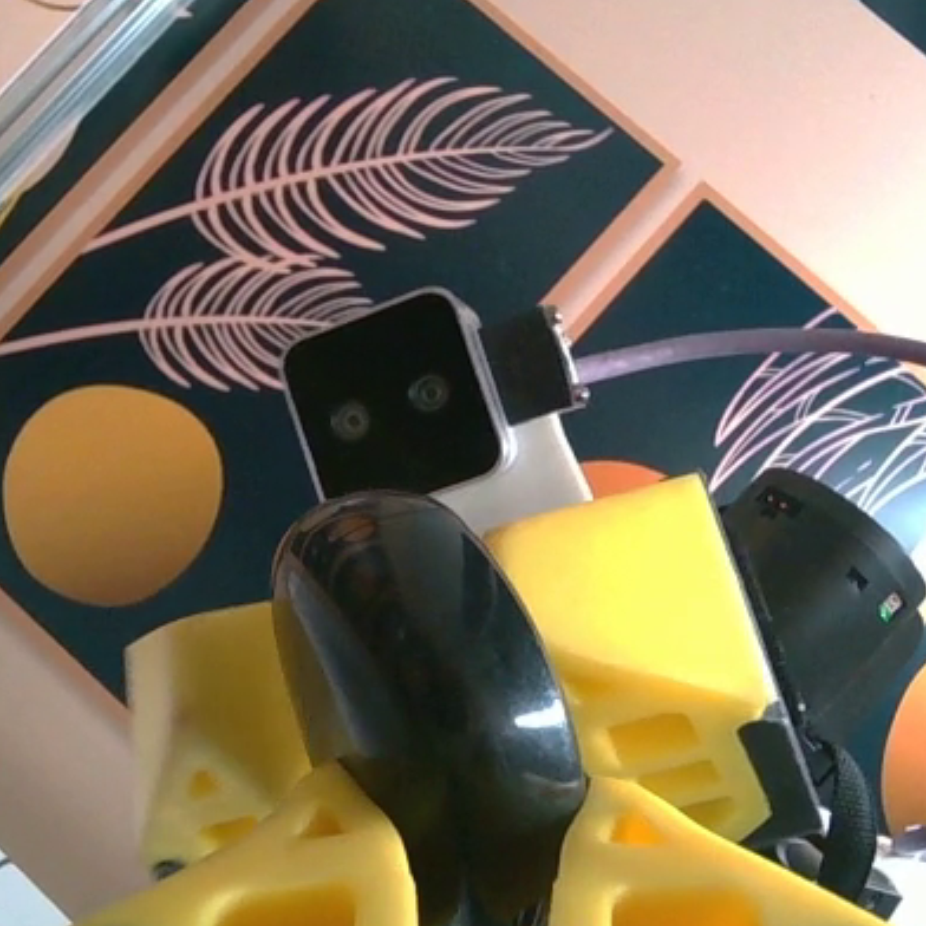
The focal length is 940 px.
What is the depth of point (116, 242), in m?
0.760
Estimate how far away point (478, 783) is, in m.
0.080
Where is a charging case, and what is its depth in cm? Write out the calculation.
Position in the image: (426, 705)
Edges: (344, 767), (541, 642)
Size in pixels = √((541 − 344)² + (767 − 642)²) = 233 px
Actual size ≈ 2.2 cm
Depth = focal length × actual size ÷ size in pixels = 940 × 2.2 ÷ 233 = 8.9 cm
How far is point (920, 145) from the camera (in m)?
0.763
